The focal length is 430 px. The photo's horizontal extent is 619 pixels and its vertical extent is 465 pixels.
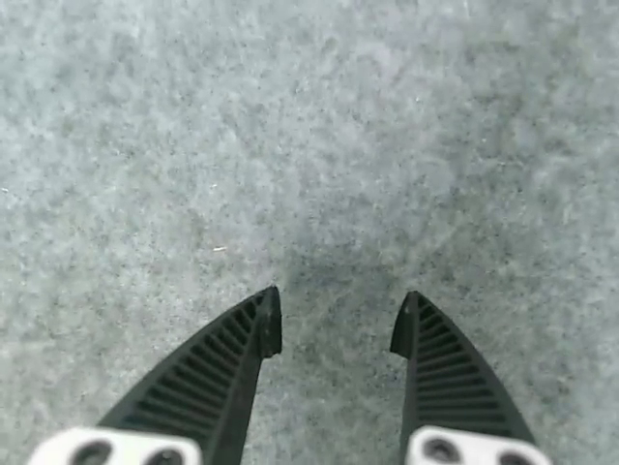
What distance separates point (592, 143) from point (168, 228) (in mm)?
142

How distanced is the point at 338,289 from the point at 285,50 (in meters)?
0.083

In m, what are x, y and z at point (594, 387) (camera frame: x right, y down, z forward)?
(0.086, 0.048, 0.136)

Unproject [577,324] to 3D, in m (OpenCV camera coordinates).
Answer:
(0.081, 0.029, 0.138)

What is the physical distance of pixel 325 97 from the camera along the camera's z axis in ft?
0.485

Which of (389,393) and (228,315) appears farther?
(389,393)

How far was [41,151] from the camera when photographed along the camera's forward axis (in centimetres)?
14.9

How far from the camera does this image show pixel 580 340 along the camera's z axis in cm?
13.7

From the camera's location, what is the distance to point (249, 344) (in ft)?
0.346

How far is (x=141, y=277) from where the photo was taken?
0.471 ft

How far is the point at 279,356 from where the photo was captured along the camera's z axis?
13.9 cm

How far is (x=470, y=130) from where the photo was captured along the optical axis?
145 millimetres

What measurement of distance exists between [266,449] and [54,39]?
156mm

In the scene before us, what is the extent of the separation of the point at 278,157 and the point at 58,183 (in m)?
0.075

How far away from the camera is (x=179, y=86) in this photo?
0.149 m

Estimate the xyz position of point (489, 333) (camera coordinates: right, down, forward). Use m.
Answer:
(0.054, 0.032, 0.138)

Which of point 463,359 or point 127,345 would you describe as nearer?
point 463,359

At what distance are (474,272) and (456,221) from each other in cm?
1.7

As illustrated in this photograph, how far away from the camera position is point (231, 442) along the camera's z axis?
0.281ft

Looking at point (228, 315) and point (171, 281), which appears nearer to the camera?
point (228, 315)
